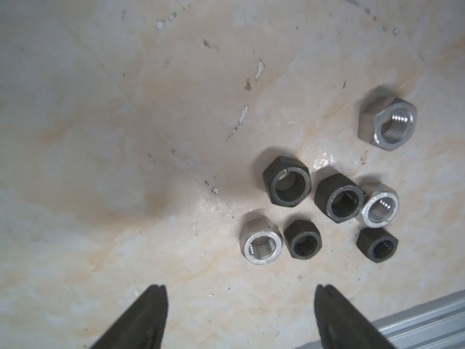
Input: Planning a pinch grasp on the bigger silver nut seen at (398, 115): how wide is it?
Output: Just about 2.7 cm.
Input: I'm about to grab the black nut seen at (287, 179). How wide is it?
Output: Close to 2.4 cm.
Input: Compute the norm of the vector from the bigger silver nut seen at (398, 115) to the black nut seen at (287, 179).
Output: Close to 6.6 cm.
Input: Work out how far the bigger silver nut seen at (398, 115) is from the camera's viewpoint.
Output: It's 11.2 cm away.
